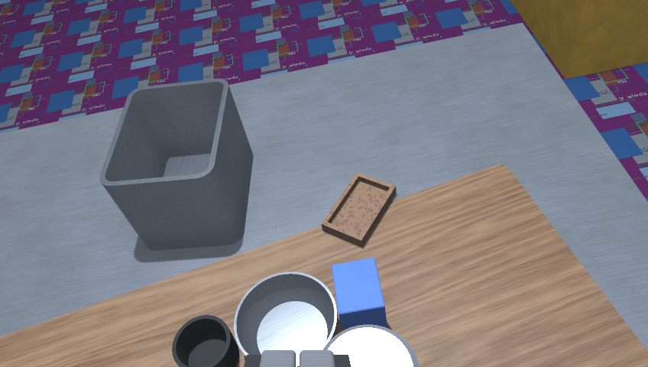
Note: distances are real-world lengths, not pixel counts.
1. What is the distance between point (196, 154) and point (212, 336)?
23.7 centimetres
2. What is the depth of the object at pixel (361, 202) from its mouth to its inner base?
0.8 centimetres
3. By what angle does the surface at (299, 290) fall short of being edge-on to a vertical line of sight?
25°
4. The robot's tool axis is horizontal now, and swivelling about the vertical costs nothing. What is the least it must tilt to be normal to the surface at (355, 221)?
90°
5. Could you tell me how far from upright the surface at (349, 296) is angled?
90°
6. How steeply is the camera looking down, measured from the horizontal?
50°
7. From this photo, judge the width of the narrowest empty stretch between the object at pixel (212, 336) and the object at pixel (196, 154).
9.5 centimetres
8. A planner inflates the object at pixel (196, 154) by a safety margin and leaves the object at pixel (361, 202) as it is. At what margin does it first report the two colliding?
8.4 centimetres
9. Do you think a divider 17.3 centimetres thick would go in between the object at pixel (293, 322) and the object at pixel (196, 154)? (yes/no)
No
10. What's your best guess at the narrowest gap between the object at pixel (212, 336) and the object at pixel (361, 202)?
13.7 centimetres
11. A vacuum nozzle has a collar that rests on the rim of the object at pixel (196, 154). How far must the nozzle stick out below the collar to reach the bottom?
10.3 centimetres
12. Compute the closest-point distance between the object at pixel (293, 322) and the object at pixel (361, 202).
6.7 centimetres
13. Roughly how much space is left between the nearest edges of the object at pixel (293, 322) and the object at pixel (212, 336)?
0.4 centimetres
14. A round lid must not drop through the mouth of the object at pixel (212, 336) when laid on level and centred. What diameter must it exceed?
4.4 centimetres
